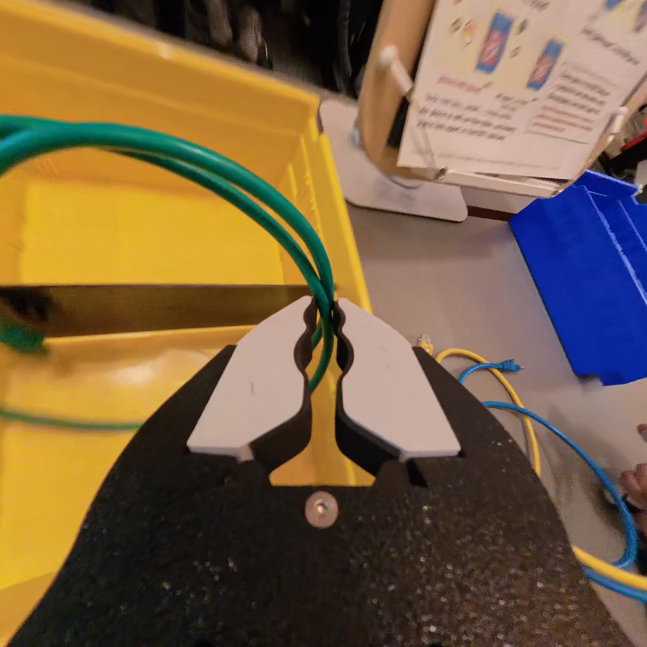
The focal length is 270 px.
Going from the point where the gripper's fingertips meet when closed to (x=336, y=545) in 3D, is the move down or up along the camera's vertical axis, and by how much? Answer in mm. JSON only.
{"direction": "down", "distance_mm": 47}

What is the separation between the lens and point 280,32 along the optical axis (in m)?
1.523

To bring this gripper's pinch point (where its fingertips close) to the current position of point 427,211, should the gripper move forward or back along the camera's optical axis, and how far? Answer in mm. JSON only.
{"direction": "forward", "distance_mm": 231}

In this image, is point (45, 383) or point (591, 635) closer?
point (591, 635)

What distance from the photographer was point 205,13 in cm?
121.4

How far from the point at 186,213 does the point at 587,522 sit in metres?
0.539

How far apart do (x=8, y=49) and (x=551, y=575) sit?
11.62 inches

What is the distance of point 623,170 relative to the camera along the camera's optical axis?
298.5cm

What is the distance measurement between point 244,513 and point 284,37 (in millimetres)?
2220

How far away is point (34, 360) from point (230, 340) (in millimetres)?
118

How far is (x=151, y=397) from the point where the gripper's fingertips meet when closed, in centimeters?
14.3

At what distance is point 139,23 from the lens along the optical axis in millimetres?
1075

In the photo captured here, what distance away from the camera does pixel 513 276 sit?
1.359 feet

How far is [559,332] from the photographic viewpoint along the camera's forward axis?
0.404m

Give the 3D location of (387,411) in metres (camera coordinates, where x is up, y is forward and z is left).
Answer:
(-0.023, 0.071, -0.017)

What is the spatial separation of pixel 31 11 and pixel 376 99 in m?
0.189

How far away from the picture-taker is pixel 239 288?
6.31 inches

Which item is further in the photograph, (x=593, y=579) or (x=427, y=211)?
(x=427, y=211)

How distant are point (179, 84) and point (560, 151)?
1.187 ft

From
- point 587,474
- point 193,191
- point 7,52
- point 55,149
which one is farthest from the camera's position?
point 587,474

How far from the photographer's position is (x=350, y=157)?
1.142ft

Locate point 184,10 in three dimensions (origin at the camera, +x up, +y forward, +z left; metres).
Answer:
(0.509, 0.441, 0.226)

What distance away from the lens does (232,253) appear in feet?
0.810

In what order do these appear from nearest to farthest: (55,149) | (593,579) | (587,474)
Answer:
(55,149) < (593,579) < (587,474)

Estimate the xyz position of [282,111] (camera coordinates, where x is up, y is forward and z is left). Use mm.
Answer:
(156, 200, 30)

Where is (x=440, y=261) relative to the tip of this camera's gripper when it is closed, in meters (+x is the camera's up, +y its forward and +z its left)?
(0.072, 0.217, -0.156)
